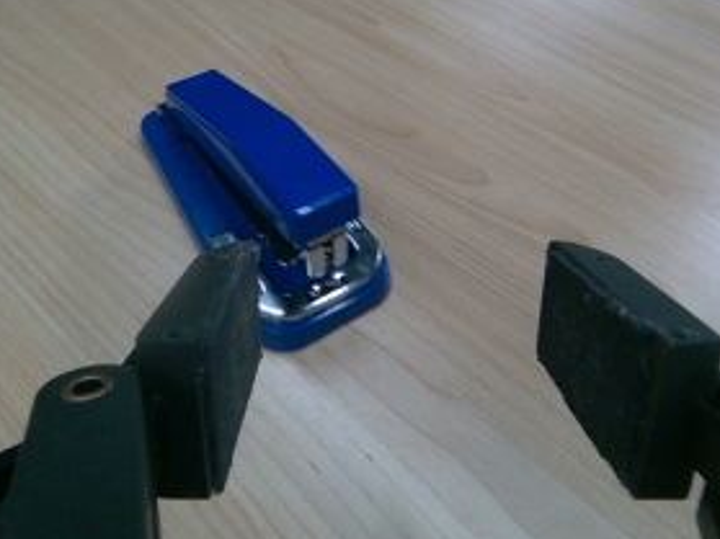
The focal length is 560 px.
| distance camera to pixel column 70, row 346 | 19.7 cm |
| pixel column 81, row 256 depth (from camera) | 21.8 cm |
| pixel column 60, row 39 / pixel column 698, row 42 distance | 35.8 cm |
